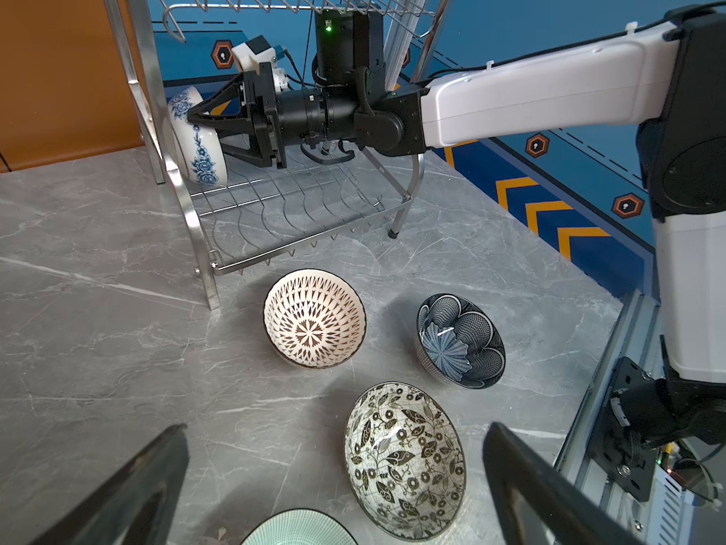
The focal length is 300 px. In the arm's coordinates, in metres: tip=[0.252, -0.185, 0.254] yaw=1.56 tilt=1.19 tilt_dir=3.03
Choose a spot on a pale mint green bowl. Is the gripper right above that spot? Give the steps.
Pale mint green bowl: at (297, 527)
Where the gripper would land: (273, 509)
Error right in the picture ≈ 0.017 m
Error up in the picture ≈ -0.013 m
Picture right, in the arm's axes = (cos(yaw), sin(yaw)) = (cos(1.56), sin(1.56)) = (0.011, 1.000)
Picture up, in the arm's axes = (-sin(yaw), cos(yaw)) = (-1.000, 0.011)
Move = error right × picture right + error up × picture up = 0.017 × (0.011, 1.000) + (-0.013) × (-1.000, 0.011) = (0.013, 0.017) m
New position = tip + move = (0.252, -0.185) + (0.013, 0.017) = (0.265, -0.168) m
Length of the move = √(0.013² + 0.017²) = 0.021 m
Lined up (within 0.02 m)? 0.021 ≥ 0.02, so no
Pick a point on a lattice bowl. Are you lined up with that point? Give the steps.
Lattice bowl: at (315, 311)
Where the gripper would land: (273, 509)
Error right in the picture ≈ 0.027 m
Error up in the picture ≈ 0.185 m
Picture right, in the arm's axes = (cos(yaw), sin(yaw)) = (cos(1.56), sin(1.56)) = (0.011, 1.000)
Picture up, in the arm's axes = (-sin(yaw), cos(yaw)) = (-1.000, 0.011)
Move = error right × picture right + error up × picture up = 0.027 × (0.011, 1.000) + 0.185 × (-1.000, 0.011) = (-0.185, 0.029) m
New position = tip + move = (0.252, -0.185) + (-0.185, 0.029) = (0.067, -0.156) m
Length of the move = √((-0.185)² + 0.029²) = 0.187 m
Lined up (within 0.02 m)? 0.187 ≥ 0.02, so no
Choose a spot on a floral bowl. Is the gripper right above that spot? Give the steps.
Floral bowl: at (403, 447)
Where the gripper would land: (273, 509)
Error right in the picture ≈ 0.127 m
Error up in the picture ≈ 0.049 m
Picture right, in the arm's axes = (cos(yaw), sin(yaw)) = (cos(1.56), sin(1.56)) = (0.011, 1.000)
Picture up, in the arm's axes = (-sin(yaw), cos(yaw)) = (-1.000, 0.011)
Move = error right × picture right + error up × picture up = 0.127 × (0.011, 1.000) + 0.049 × (-1.000, 0.011) = (-0.048, 0.128) m
New position = tip + move = (0.252, -0.185) + (-0.048, 0.128) = (0.204, -0.057) m
Length of the move = √((-0.048)² + 0.128²) = 0.137 m
Lined up (within 0.02 m)? 0.137 ≥ 0.02, so no
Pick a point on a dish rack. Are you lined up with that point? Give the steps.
Dish rack: at (272, 210)
Where the gripper would land: (273, 509)
Error right in the picture ≈ -0.048 m
Error up in the picture ≈ 0.362 m
Picture right, in the arm's axes = (cos(yaw), sin(yaw)) = (cos(1.56), sin(1.56)) = (0.011, 1.000)
Picture up, in the arm's axes = (-sin(yaw), cos(yaw)) = (-1.000, 0.011)
Move = error right × picture right + error up × picture up = -0.048 × (0.011, 1.000) + 0.362 × (-1.000, 0.011) = (-0.363, -0.044) m
New position = tip + move = (0.252, -0.185) + (-0.363, -0.044) = (-0.111, -0.229) m
Length of the move = √((-0.363)² + (-0.044)²) = 0.366 m
Lined up (within 0.02 m)? 0.366 ≥ 0.02, so no
